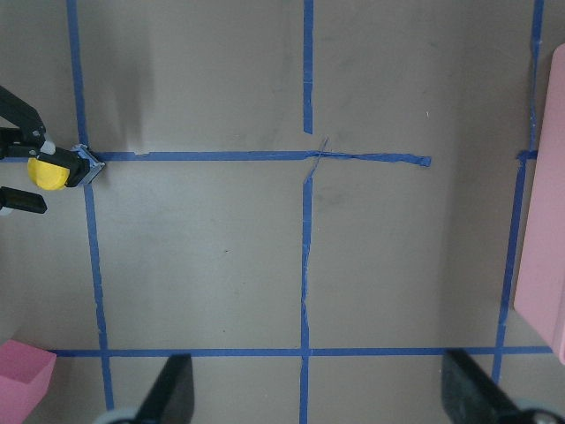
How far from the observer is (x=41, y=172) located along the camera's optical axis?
0.374 metres

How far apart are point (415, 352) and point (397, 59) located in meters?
0.339

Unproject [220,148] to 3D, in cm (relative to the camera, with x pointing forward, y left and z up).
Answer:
(44.5, 6.9, 7.0)

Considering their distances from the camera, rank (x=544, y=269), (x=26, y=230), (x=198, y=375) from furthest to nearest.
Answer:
(x=198, y=375)
(x=26, y=230)
(x=544, y=269)

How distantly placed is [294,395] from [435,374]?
175 millimetres

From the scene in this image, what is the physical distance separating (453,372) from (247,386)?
1.362ft

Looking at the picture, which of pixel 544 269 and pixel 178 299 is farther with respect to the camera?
pixel 178 299

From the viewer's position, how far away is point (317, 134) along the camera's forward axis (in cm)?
44.3

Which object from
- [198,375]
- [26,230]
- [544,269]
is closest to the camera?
[544,269]

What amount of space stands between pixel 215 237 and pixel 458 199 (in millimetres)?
276

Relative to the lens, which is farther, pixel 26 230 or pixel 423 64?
pixel 26 230

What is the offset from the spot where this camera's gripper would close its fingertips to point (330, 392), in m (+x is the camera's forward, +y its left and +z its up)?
(0.346, -0.046, -0.164)

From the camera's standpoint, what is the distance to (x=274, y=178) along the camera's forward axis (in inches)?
17.80

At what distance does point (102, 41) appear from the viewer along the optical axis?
0.422 m

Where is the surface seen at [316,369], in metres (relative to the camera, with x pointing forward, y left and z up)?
(0.500, -0.040, -0.190)

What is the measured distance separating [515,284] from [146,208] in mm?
433

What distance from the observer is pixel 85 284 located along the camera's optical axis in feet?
1.563

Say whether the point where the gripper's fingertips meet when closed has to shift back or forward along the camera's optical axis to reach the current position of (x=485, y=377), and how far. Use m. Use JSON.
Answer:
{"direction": "back", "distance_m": 0.037}

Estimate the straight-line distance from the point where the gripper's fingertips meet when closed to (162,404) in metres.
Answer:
0.066

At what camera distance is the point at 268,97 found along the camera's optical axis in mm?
434

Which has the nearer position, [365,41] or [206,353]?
[365,41]

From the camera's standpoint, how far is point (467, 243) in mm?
468

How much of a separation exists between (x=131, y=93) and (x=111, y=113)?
0.031 m

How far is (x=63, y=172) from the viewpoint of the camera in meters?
0.375

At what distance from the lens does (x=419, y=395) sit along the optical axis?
0.508 m

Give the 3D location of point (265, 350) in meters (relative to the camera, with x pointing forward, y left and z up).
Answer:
(0.494, 0.022, -0.165)

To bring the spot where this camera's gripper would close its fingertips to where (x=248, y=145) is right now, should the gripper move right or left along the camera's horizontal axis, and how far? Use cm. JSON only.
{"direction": "left", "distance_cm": 5.0}
